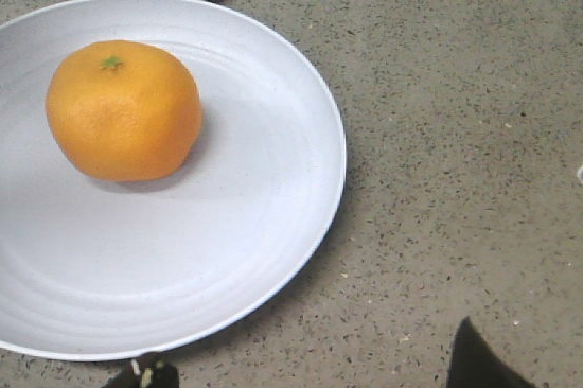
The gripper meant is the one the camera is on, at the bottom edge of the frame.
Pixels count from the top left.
the plate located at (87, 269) horizontal side vs hand: left
the plate distance along gripper axis (meters): 0.143
